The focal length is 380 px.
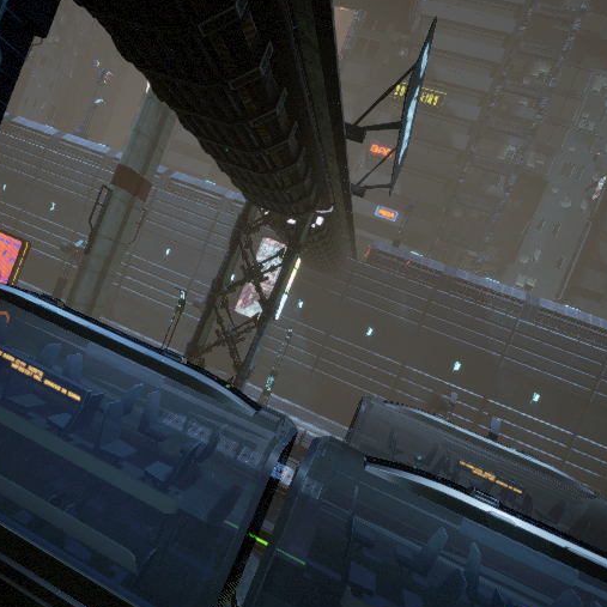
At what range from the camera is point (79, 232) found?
33.9 metres

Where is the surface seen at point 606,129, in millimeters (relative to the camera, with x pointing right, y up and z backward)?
(29819, 17047, -39272)

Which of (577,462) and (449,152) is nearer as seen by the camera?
(577,462)

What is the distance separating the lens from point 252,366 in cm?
1696

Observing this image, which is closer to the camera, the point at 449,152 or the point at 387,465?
the point at 387,465

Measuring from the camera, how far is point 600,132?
39.3m

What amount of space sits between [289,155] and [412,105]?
4471mm

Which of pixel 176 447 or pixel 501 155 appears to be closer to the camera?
pixel 176 447

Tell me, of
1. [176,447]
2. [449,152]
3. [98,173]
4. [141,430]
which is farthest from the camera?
[449,152]

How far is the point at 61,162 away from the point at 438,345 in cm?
3579

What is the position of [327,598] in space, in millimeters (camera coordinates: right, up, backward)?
(457, -5672, -7181)

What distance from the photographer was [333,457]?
2067 centimetres

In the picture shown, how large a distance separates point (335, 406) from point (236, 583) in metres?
22.3

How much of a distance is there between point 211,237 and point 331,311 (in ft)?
37.9

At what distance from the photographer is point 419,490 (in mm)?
5684

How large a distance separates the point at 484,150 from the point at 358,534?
143ft

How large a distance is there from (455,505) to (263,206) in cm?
1274

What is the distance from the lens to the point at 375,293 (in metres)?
29.1

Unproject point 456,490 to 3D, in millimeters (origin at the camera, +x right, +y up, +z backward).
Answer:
(2296, -2809, -5715)

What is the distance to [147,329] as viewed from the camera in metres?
31.8

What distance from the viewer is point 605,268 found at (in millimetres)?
39947

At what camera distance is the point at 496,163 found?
127 ft

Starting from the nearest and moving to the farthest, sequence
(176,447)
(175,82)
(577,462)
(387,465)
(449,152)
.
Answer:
1. (387,465)
2. (175,82)
3. (176,447)
4. (577,462)
5. (449,152)
